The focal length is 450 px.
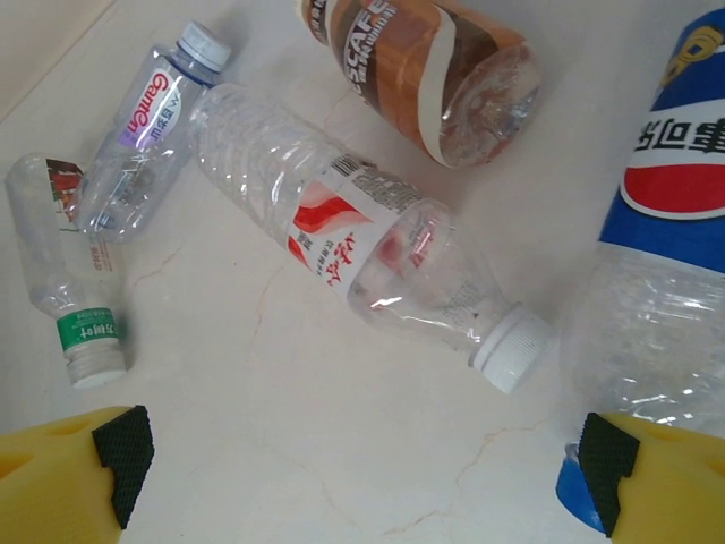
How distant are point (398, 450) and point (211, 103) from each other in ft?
0.72

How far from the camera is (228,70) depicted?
0.34 m

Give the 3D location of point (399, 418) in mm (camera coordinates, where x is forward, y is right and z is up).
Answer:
(238, 21, -79)

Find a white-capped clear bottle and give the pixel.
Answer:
[363,243]

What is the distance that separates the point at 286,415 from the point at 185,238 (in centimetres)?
16.5

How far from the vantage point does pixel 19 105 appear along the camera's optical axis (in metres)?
0.57

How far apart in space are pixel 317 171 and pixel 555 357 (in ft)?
0.44

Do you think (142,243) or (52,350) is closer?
(142,243)

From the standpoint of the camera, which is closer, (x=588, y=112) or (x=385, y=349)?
(x=588, y=112)

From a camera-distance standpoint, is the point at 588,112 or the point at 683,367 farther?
the point at 588,112

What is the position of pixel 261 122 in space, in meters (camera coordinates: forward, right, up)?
(0.227, -0.051, 0.076)

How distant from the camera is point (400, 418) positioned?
23.8 centimetres

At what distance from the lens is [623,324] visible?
14.3 centimetres

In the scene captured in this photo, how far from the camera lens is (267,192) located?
0.22 metres

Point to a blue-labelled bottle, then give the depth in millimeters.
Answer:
(668, 227), 134 millimeters

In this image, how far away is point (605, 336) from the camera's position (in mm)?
148

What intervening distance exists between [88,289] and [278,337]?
0.19 meters

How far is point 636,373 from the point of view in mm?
142

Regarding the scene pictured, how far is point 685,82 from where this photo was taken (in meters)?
0.14
